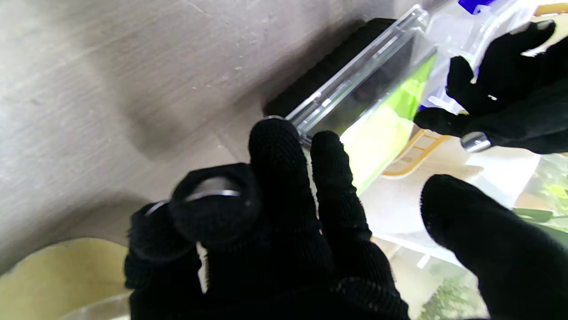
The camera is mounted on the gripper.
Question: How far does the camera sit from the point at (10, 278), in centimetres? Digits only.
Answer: 11.7

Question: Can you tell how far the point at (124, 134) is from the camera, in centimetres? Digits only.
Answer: 12.1

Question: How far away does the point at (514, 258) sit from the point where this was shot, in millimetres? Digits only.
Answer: 75

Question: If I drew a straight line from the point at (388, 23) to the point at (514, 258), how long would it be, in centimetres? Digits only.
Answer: 17.9

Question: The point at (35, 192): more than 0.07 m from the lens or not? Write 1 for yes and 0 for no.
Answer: 1

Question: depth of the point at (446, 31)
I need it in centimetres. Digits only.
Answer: 26.8

